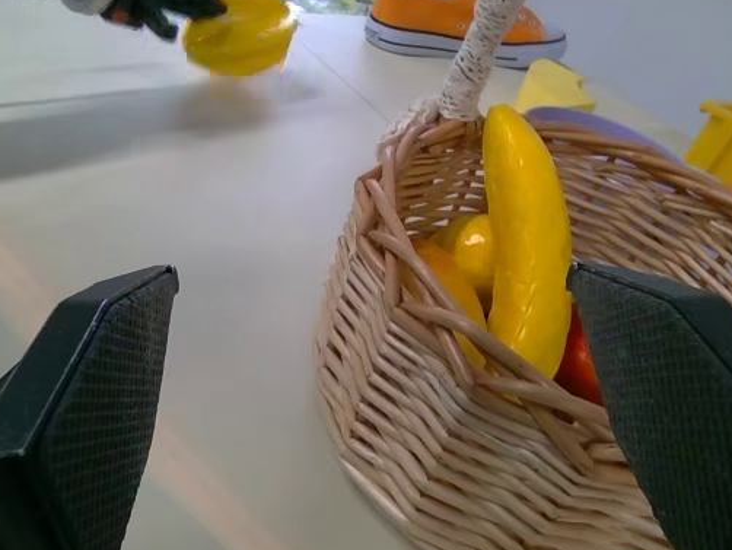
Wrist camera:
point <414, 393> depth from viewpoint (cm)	18.0
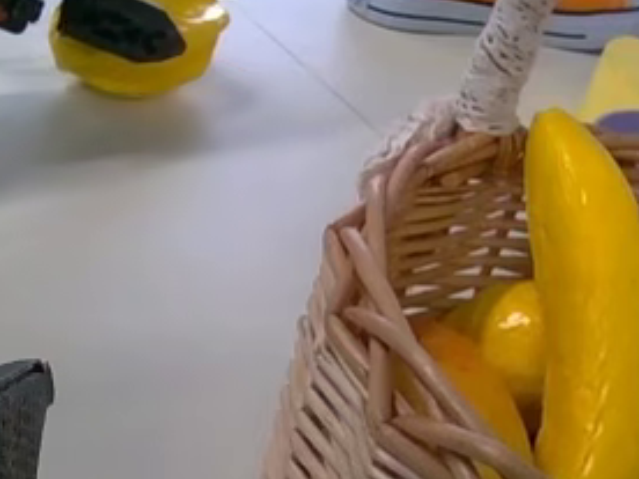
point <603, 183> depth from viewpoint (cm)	25.4
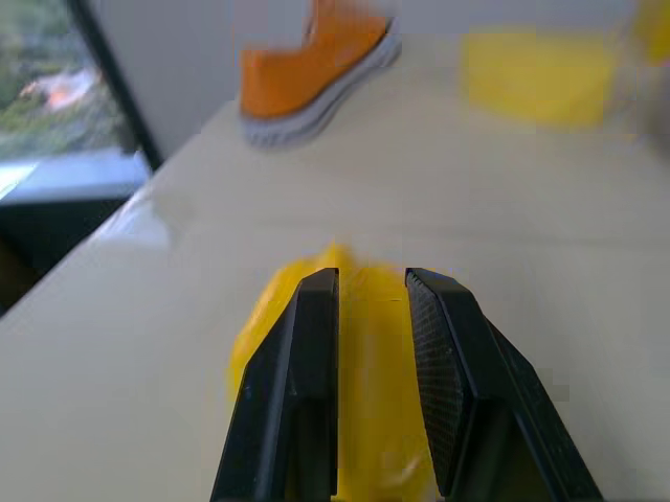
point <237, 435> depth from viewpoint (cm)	5.8
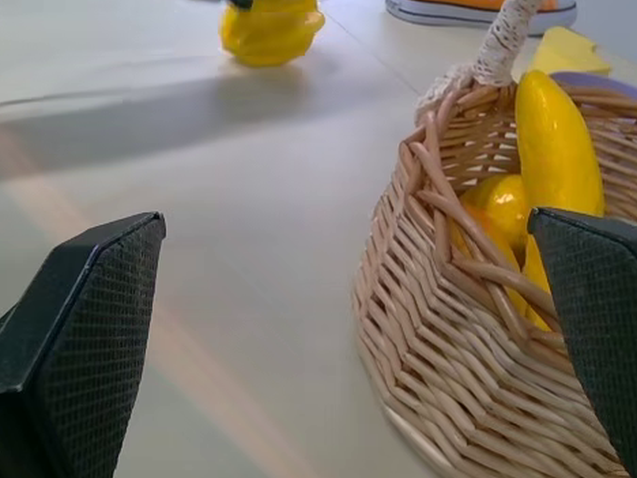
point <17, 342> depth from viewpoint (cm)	6.0
